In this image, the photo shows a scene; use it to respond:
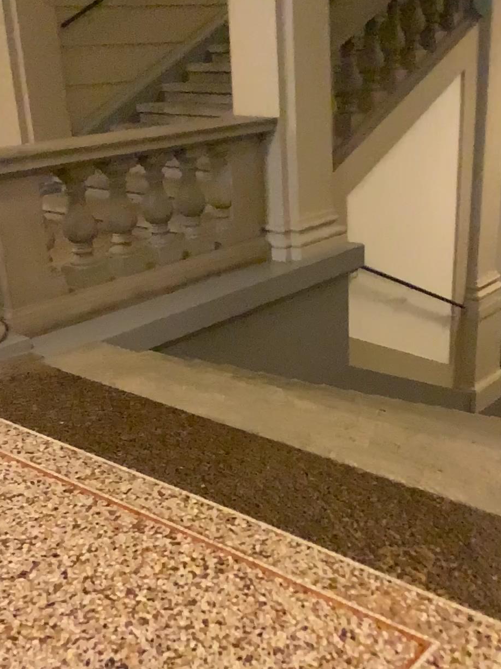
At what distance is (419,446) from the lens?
3038 mm

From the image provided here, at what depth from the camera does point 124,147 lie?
179 inches

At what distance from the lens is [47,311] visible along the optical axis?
4406mm

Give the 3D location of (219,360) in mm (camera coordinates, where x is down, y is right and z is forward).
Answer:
(136, -162, 4542)

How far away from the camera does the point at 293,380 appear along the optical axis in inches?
169

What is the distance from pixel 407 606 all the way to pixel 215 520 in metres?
0.70

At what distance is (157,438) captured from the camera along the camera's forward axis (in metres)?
3.21

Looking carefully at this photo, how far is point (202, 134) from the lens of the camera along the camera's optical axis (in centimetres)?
486

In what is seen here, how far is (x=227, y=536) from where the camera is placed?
8.37ft

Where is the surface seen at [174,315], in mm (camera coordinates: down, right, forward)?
(-102, -412, 4729)

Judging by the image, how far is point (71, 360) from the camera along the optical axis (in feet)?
13.2

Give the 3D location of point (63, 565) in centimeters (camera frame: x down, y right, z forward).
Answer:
(65, -53, 246)

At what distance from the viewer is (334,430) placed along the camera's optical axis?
320cm
